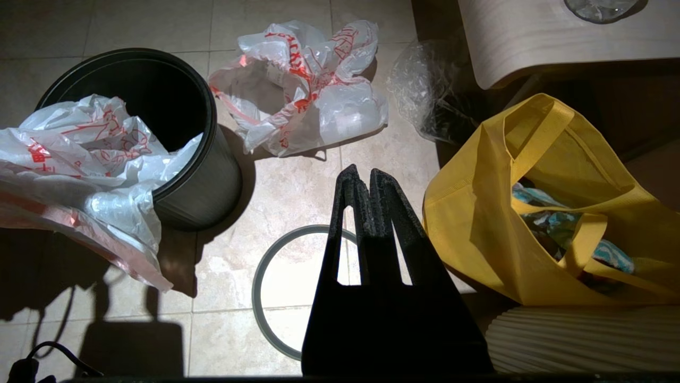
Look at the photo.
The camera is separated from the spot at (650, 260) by 47 centimeters.
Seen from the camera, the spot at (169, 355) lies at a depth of 63 centimeters.
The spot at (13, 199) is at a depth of 38 centimeters.
